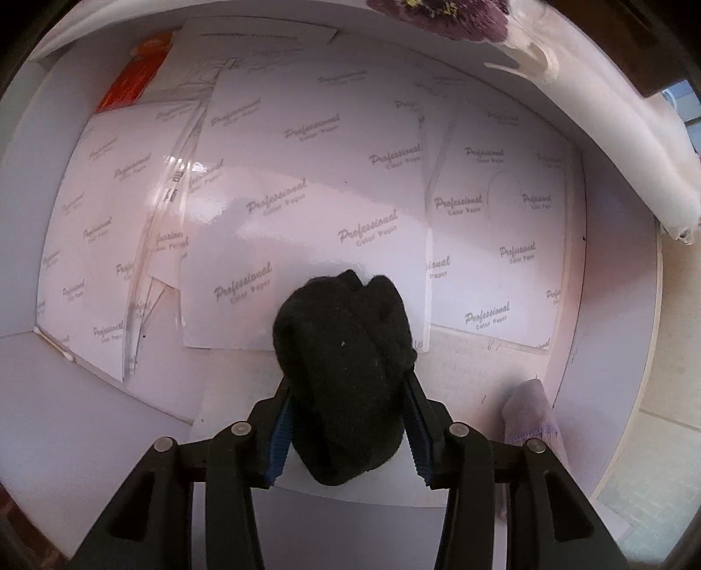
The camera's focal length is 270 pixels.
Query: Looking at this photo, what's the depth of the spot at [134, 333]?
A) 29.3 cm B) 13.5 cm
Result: B
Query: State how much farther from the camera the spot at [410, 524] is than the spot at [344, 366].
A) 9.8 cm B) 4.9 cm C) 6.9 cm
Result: B
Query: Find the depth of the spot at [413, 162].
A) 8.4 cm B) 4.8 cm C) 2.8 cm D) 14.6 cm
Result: D
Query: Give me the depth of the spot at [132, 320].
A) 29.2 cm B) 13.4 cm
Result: B
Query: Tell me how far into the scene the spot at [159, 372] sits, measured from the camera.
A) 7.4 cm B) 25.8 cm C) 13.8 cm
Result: C
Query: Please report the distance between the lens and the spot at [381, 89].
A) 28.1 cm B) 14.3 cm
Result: B
